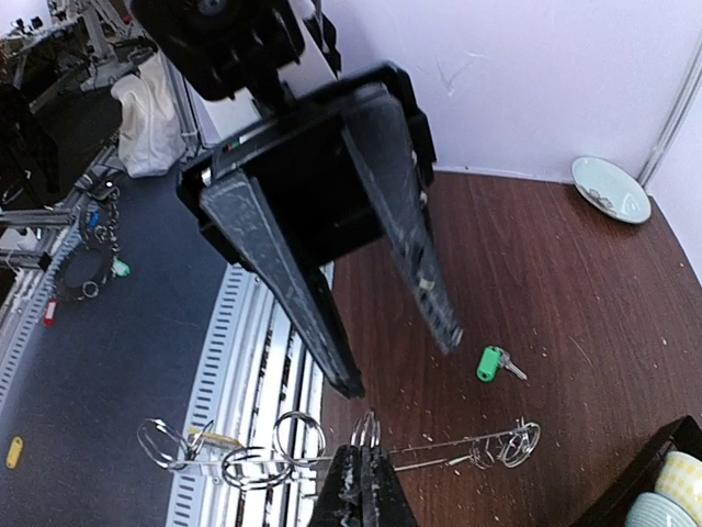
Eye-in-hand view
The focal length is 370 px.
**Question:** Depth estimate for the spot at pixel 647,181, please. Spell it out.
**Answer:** sixty-eight centimetres

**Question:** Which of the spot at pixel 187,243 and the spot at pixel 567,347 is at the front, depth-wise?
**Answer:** the spot at pixel 567,347

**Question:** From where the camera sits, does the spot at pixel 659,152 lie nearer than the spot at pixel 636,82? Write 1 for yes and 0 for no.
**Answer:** 0

